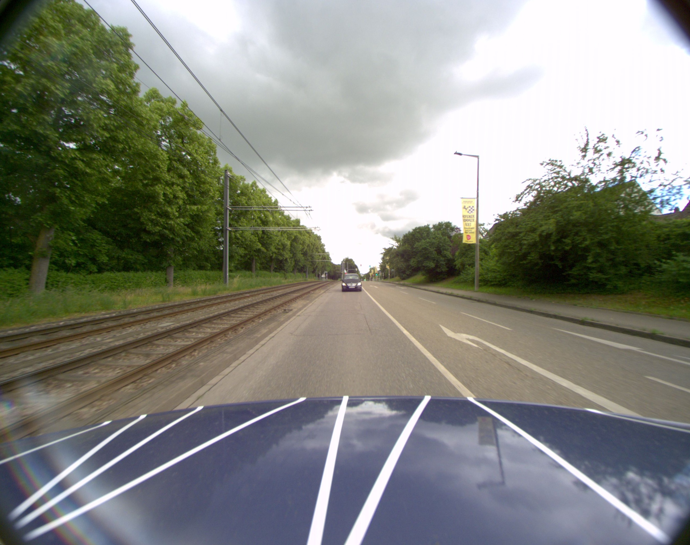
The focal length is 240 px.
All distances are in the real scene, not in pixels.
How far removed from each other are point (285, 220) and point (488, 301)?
111 ft

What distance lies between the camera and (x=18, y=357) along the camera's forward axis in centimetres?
510

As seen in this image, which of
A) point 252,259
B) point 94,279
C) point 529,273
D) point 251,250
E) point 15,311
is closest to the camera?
point 15,311

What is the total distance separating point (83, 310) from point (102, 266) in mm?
7907

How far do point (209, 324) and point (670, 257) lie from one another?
19.4 meters

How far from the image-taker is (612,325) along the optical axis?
7407mm

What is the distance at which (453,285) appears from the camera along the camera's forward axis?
26222mm

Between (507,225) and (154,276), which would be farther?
(154,276)

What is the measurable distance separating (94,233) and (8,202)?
414 centimetres

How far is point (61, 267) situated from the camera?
1287 centimetres

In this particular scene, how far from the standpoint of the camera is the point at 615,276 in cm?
1090

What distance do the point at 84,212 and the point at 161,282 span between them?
24.3 feet

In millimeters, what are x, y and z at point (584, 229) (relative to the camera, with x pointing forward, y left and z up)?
(10559, -10396, 1991)

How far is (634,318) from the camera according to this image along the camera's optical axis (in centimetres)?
832

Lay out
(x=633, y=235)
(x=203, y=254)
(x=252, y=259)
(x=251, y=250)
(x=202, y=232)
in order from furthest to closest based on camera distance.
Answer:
(x=252, y=259) > (x=251, y=250) > (x=203, y=254) > (x=202, y=232) > (x=633, y=235)

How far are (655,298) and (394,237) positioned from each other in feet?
138

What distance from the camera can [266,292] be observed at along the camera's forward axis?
67.3 ft

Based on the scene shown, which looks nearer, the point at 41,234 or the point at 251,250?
the point at 41,234

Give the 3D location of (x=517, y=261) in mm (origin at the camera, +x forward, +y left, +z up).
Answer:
(13393, -9442, 755)

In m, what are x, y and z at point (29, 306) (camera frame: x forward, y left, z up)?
(8.32, 10.89, -1.07)

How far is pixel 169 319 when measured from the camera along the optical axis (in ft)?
30.9

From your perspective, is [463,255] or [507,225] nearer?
[507,225]

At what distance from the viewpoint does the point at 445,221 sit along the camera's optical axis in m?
33.0
